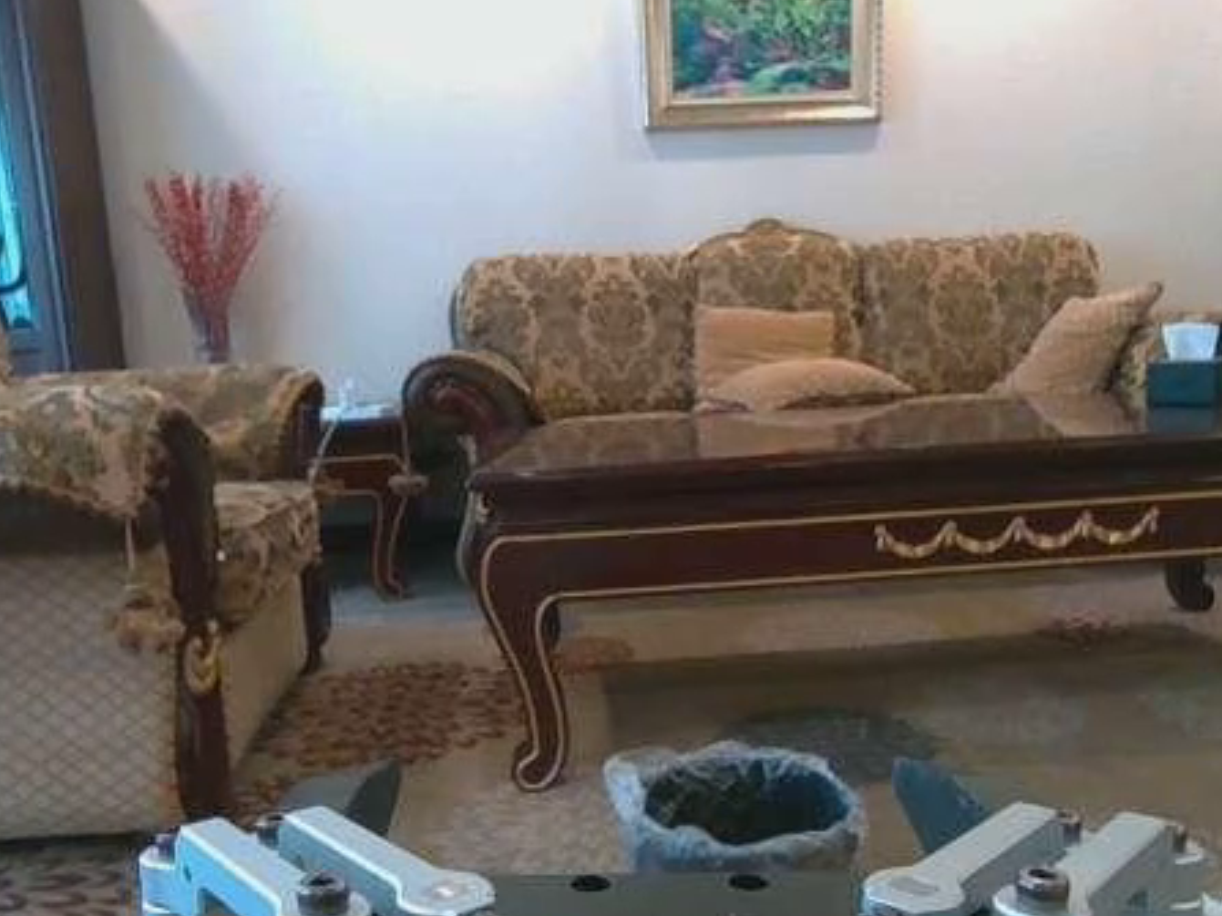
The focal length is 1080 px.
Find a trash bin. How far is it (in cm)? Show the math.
Pixel: (728, 805)
Opposite edges: (613, 806), (859, 806)
Apparent span = 859 - 613 = 246 px
Actual span ~ 23.8 cm
Distance from the camera = focal length * actual span / apparent span = 1080 * 23.8 / 246 = 104.5 cm
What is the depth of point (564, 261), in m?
3.435
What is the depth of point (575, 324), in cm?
340.4
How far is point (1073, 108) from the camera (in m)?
3.679
